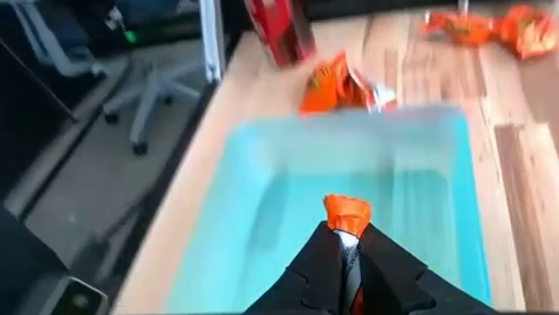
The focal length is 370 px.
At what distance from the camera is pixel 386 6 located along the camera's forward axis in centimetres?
49.2

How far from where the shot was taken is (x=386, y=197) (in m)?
0.305

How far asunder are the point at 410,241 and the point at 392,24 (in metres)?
0.312

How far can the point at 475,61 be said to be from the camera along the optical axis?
38.1cm

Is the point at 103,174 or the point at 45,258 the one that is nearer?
the point at 45,258

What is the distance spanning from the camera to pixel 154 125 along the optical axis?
2.081 meters

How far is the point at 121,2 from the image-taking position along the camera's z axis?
26.90 inches

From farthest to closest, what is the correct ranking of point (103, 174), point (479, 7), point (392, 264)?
point (103, 174), point (479, 7), point (392, 264)

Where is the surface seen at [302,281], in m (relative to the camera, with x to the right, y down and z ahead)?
(0.004, 0.023, 0.068)

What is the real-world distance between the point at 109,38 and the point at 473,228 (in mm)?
627

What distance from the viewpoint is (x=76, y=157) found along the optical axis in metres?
2.120

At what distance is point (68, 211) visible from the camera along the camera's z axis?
72.54 inches

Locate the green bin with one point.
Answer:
(288, 198)

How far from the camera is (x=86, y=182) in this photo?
194.5 centimetres

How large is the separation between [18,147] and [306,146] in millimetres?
2358

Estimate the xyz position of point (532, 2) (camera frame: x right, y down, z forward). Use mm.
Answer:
(299, -184, 417)

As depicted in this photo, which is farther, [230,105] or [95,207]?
[95,207]

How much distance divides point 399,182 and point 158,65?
6.853 feet
